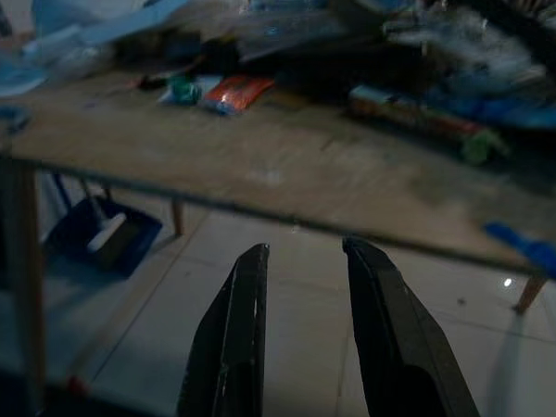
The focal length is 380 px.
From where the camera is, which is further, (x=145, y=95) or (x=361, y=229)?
(x=145, y=95)

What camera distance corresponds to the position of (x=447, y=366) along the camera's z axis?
6.5 cm

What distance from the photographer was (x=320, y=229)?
0.275m

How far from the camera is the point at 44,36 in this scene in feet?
1.727

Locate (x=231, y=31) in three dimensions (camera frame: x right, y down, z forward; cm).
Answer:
(-6.1, -23.2, 49.1)

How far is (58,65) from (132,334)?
2.428 feet

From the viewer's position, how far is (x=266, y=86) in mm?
471

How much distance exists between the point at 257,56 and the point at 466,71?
241 millimetres

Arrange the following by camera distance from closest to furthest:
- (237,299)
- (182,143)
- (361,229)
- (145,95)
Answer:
1. (237,299)
2. (361,229)
3. (182,143)
4. (145,95)

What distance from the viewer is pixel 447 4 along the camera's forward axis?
1.253 ft

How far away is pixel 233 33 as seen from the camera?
0.490 metres

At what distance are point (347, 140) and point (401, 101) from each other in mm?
73

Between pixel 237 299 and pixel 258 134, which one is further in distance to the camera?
pixel 258 134

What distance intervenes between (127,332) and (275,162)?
883 mm

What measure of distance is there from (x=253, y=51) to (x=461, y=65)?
0.242 meters

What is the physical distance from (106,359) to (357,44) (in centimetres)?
93.6

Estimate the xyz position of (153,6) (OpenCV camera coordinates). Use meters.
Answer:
(-0.153, -0.249, 0.461)

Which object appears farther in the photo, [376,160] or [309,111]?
[309,111]

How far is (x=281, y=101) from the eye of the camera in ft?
1.425

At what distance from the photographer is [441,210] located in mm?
278

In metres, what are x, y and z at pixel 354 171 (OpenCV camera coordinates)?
(0.064, -0.031, 0.315)

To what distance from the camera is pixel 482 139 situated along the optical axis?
0.329 metres

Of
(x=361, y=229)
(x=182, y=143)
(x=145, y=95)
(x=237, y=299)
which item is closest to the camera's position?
(x=237, y=299)
